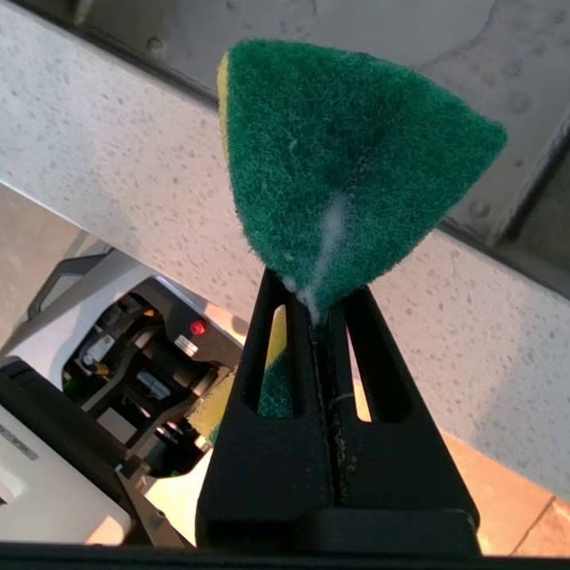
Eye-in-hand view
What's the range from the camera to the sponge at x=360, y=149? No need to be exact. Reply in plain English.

The z-distance from the camera to the sponge at x=360, y=149 is 4 inches.

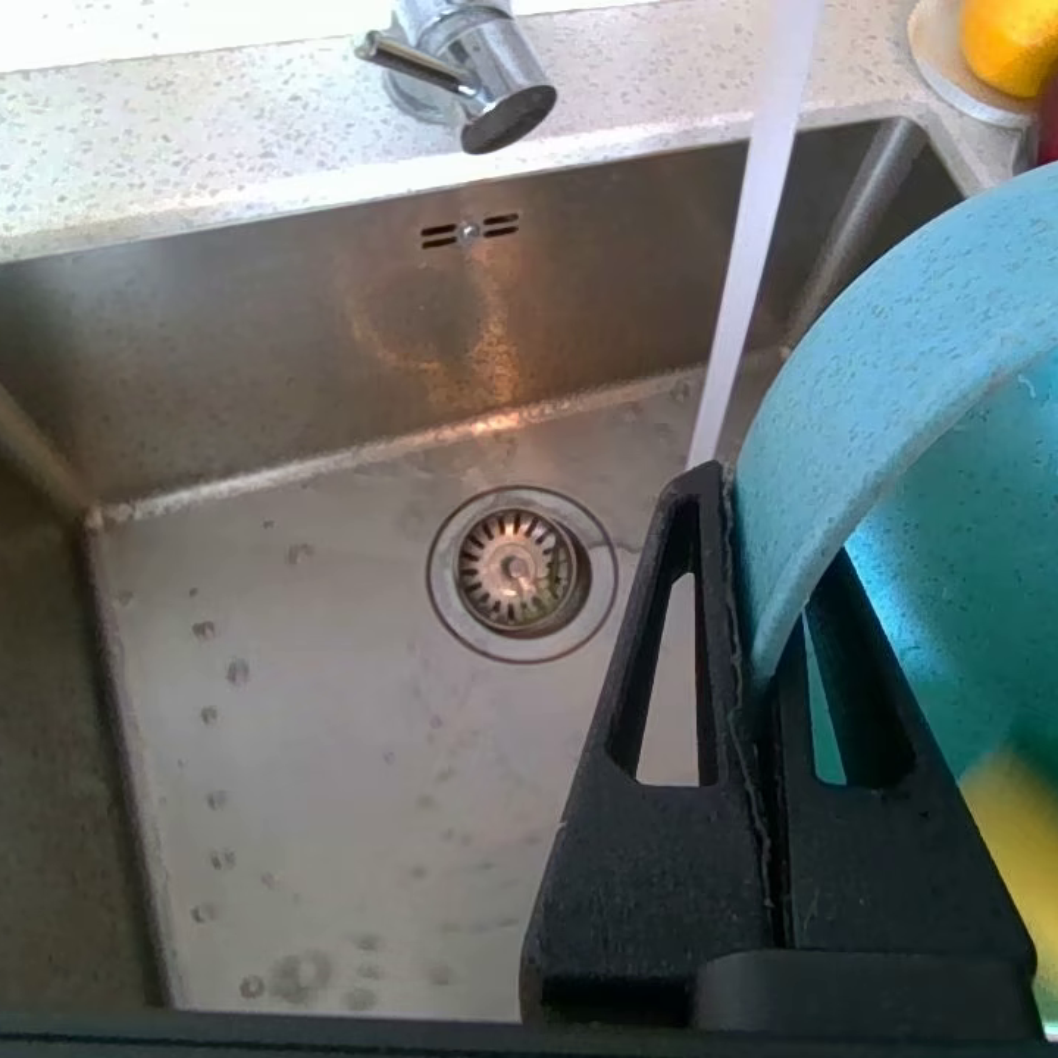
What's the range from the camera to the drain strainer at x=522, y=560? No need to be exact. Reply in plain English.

The z-distance from the camera to the drain strainer at x=522, y=560 is 23 inches.

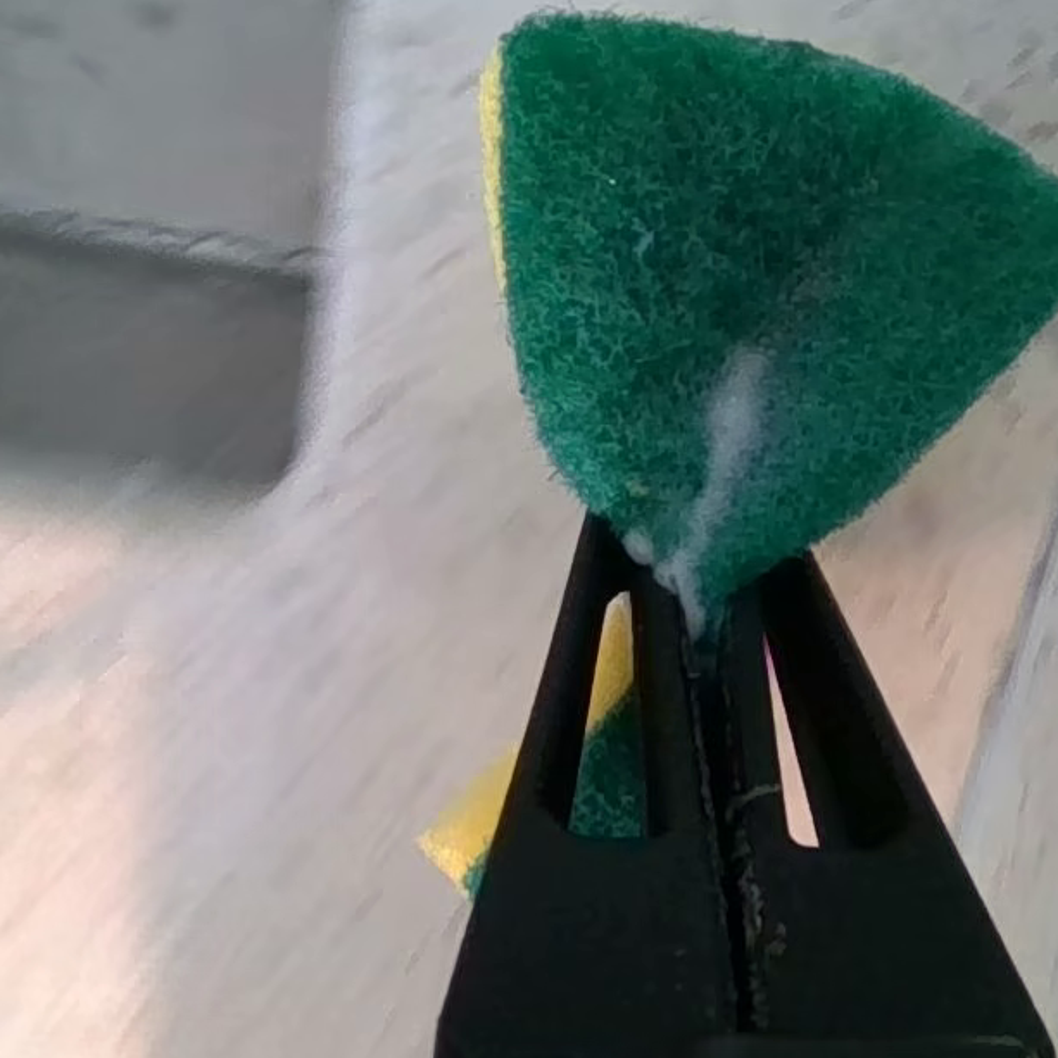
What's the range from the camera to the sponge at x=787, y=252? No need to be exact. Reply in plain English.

The z-distance from the camera to the sponge at x=787, y=252 is 4 inches.

